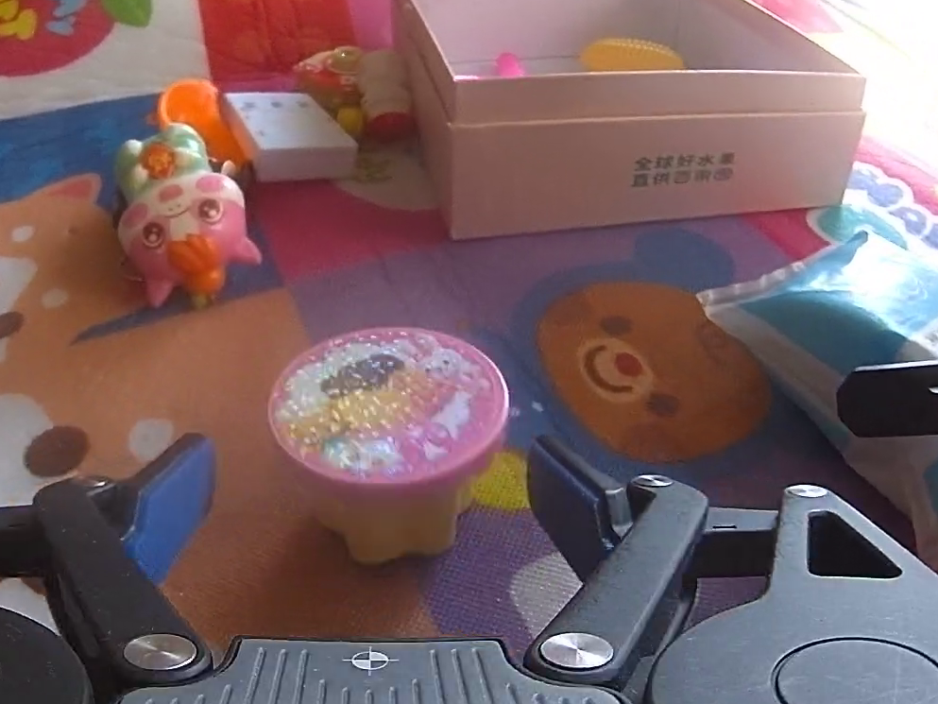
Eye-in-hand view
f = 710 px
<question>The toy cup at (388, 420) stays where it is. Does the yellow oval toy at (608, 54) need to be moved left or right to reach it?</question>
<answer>left</answer>
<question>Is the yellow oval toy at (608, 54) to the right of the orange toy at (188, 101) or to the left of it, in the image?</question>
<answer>right</answer>
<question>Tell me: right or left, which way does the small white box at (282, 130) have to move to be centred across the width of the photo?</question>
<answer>right</answer>
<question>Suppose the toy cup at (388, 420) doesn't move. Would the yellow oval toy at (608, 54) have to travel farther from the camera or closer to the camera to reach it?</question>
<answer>closer</answer>
